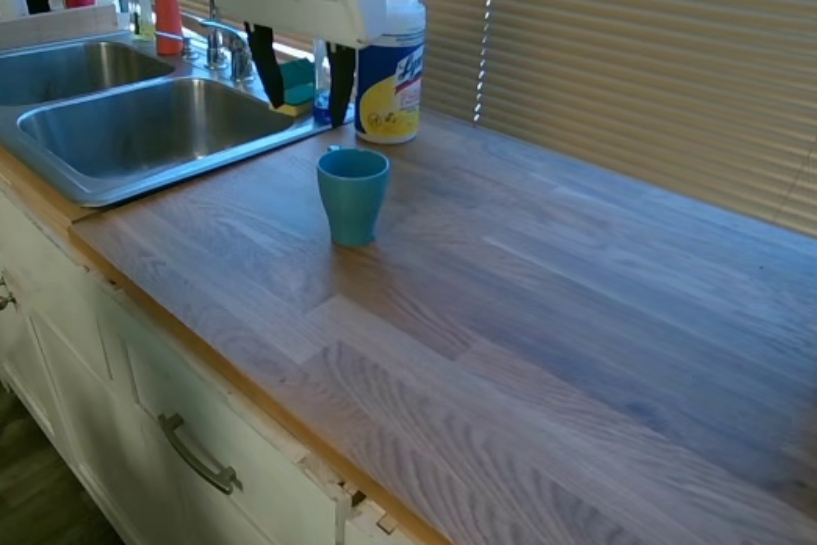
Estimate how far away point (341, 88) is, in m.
0.603
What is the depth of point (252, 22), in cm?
62.6
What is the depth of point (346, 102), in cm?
62.3
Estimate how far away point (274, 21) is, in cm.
59.4
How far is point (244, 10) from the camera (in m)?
0.613
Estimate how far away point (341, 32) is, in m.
0.545
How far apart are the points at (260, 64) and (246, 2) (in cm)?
6.9
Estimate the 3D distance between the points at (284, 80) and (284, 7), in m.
0.107
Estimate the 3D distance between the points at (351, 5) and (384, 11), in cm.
3.7
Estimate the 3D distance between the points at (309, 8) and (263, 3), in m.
0.060
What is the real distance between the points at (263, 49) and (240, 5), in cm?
4.8
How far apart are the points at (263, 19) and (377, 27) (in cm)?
12.9
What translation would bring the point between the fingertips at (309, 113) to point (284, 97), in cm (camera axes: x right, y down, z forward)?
-2.9, -2.1, 2.0
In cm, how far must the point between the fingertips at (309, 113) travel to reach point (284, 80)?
4.8
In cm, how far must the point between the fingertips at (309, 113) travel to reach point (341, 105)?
5.6
